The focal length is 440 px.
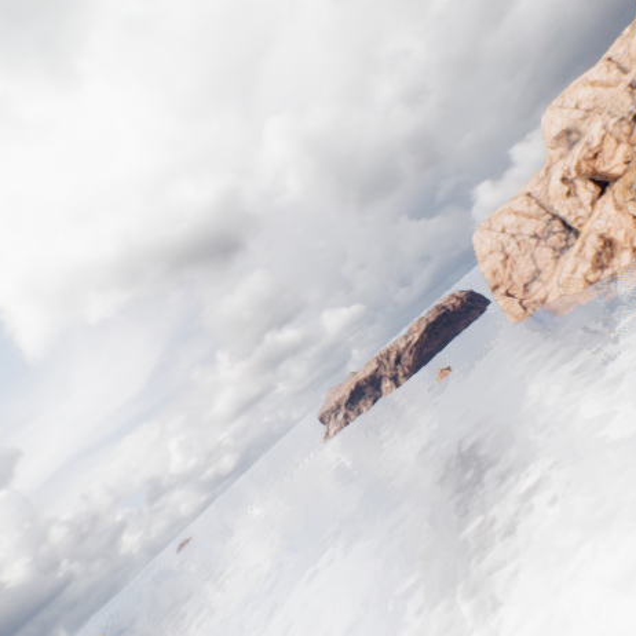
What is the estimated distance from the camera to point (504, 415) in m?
84.7

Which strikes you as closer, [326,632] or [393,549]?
[326,632]

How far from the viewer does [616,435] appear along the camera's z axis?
5561 centimetres

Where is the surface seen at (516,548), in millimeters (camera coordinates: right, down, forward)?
(21093, 24749, 51684)

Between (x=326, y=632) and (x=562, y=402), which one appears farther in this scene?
(x=562, y=402)

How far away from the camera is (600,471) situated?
172 feet

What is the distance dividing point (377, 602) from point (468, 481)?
2262 cm

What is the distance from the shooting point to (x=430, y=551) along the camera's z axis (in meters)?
64.3

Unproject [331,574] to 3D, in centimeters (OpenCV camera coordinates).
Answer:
(171, 4577, 8243)

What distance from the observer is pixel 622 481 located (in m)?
48.6

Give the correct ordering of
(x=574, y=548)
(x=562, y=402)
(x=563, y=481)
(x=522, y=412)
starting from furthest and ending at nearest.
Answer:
(x=522, y=412) > (x=562, y=402) > (x=563, y=481) > (x=574, y=548)

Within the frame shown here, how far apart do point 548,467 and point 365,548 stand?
1433 inches

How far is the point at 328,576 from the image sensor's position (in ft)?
272

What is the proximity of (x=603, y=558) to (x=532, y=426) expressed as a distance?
32.1 meters

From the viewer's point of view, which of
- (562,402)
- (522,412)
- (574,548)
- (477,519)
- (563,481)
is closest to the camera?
(574,548)

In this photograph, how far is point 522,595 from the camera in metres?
45.5

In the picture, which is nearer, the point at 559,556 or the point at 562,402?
the point at 559,556

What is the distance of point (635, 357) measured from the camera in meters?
67.5

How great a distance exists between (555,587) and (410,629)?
60.1 feet

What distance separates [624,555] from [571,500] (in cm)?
1077

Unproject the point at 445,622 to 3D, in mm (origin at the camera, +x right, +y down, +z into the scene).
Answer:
(13015, 32006, 50065)

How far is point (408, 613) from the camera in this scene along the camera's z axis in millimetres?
56159

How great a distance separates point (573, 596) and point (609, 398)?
30.7 m
